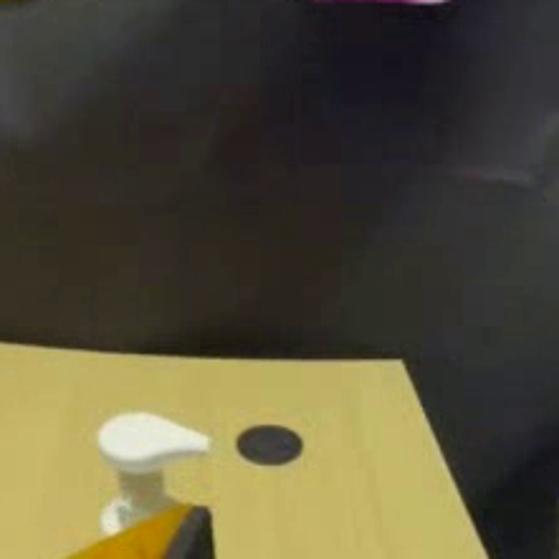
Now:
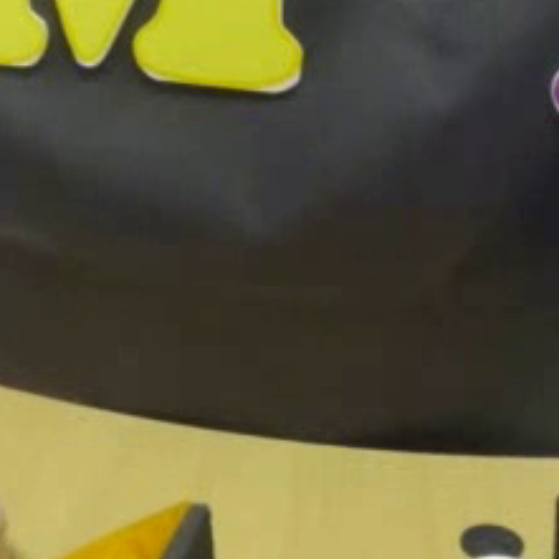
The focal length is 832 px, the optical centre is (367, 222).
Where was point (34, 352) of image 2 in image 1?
out of view
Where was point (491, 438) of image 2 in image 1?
[281, 341]
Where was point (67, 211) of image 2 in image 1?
out of view
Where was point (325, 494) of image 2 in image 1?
[117, 399]
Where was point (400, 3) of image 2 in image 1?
out of view
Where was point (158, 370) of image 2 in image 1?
out of view
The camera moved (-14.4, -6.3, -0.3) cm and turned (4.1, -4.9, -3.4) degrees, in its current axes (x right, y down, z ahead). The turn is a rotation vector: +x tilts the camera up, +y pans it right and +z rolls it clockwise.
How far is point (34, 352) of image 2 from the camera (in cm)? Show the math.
In image 1: out of view, so can't triangulate
Depth ≈ 82.0 cm
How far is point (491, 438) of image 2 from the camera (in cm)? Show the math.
In image 1: (281, 341)
Lens distortion: too large to triangulate
Depth ≈ 82.4 cm
